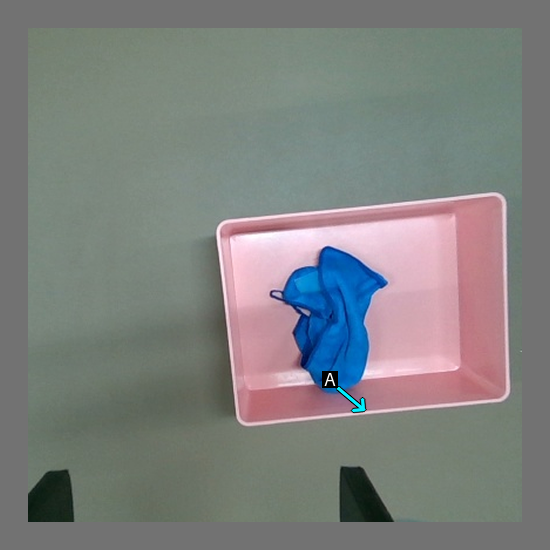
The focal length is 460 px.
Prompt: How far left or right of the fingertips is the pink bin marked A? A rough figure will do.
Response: 17 cm right

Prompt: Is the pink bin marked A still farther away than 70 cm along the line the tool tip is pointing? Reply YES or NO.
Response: NO

